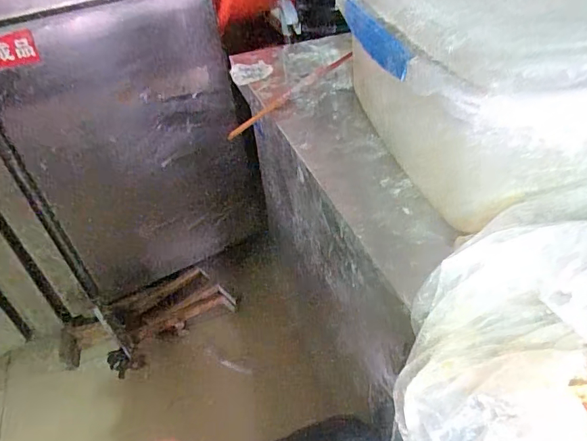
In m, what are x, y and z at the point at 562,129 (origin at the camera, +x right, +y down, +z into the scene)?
(0.207, -0.069, 0.347)

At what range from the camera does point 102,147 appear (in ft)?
3.570

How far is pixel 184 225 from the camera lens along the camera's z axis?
1277mm

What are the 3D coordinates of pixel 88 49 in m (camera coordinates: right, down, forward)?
(-0.401, -0.332, 0.941)

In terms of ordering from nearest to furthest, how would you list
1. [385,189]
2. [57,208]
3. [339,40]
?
1. [385,189]
2. [339,40]
3. [57,208]

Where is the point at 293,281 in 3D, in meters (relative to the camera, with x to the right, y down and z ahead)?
(0.003, 0.174, 1.264)

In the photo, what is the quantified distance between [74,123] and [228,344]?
692 millimetres

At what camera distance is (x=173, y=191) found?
121.8 centimetres

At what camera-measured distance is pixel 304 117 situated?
63.6 centimetres

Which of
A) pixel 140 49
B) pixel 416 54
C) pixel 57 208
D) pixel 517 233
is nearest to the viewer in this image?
pixel 517 233

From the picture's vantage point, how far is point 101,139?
42.33 inches

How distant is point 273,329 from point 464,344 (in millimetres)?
1018

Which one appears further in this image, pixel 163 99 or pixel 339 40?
pixel 163 99

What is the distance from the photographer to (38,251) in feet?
3.741

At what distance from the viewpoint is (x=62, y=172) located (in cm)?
108.3

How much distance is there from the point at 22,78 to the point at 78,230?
0.392m

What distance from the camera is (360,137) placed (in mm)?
583

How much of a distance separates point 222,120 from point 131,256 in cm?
45.9

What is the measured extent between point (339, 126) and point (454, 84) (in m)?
0.265

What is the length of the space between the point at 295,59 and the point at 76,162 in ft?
1.965

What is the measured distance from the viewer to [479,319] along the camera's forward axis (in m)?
0.314

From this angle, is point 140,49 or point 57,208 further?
point 57,208

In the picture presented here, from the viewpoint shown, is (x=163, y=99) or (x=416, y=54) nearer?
(x=416, y=54)
